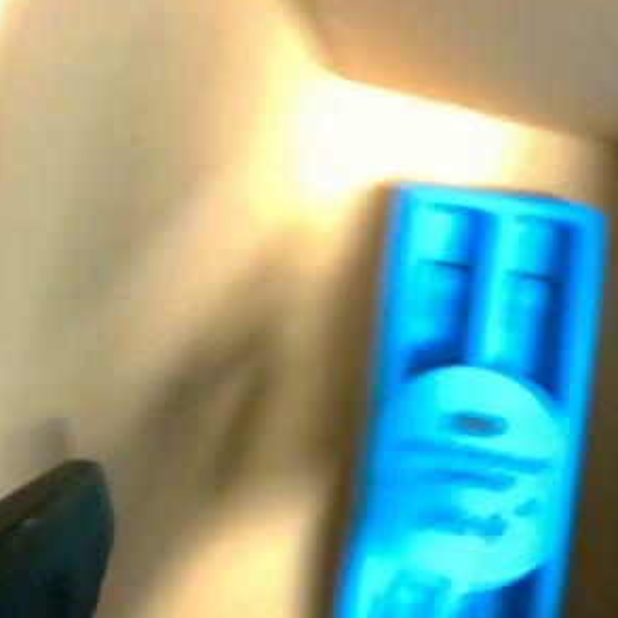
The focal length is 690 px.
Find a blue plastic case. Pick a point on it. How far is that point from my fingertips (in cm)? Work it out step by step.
Where the fingertips would meet: at (365, 501), depth ≈ 9.5 cm
Blue plastic case: at (496, 254), depth ≈ 18.0 cm
Ahead = object depth - fingertip depth = 18.0 - 9.5 = 8.5 cm
Right of the fingertips ≈ 3.3 cm
Down from the fingertips ≈ -3.5 cm
Straight-line distance = √(ahead² + right² + down²) = √(8.5² + 3.3² + (-3.5)²) = 9.8 cm
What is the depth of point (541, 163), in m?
0.201
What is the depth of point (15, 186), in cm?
20.6
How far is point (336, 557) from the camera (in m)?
0.196
